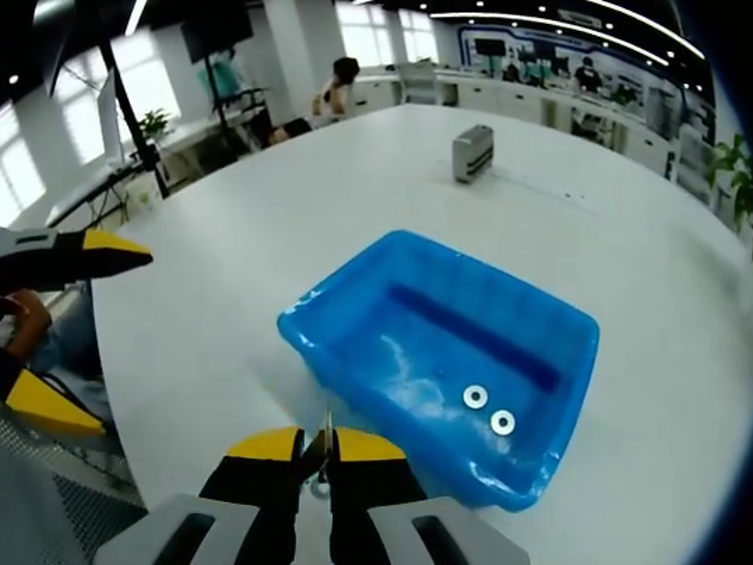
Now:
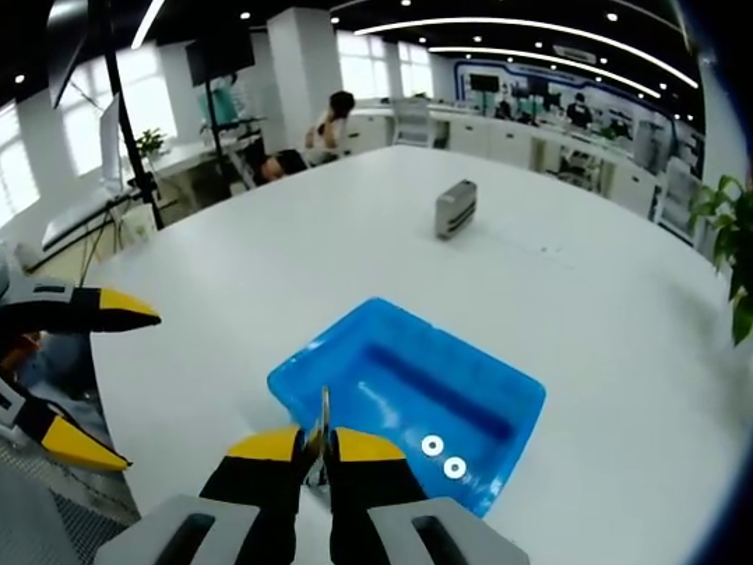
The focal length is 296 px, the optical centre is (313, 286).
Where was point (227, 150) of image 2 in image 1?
[231, 123]
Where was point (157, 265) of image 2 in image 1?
[162, 230]
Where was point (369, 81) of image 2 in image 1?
[372, 49]
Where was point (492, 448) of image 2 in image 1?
[543, 400]
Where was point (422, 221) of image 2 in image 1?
[438, 168]
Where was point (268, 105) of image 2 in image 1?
[271, 77]
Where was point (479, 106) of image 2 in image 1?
[487, 70]
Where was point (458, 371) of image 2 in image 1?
[499, 309]
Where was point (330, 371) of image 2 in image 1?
[350, 315]
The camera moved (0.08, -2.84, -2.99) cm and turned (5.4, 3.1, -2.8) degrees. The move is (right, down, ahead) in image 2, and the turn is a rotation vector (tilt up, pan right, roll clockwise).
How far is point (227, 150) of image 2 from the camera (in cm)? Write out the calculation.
Match in image 1: (231, 123)
Lens distortion: too large to triangulate
Estimated depth ≈ 186.9 cm
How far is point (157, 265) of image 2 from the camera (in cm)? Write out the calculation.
Match in image 1: (162, 230)
Lens distortion: too large to triangulate
Estimated depth ≈ 48.2 cm
